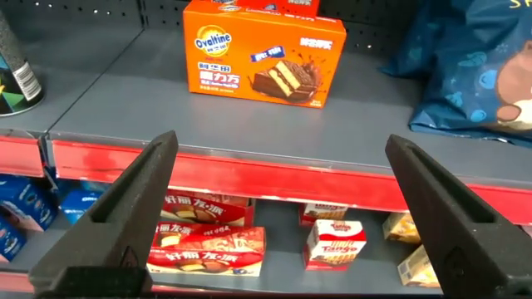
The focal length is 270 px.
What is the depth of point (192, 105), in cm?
35.3
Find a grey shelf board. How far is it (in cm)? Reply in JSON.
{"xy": [333, 137], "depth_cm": 33.9}
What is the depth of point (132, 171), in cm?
9.2
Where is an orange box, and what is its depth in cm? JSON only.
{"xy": [263, 53], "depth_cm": 33.8}
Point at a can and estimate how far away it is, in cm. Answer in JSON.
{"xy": [21, 88], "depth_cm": 29.4}
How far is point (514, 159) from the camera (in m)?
0.339
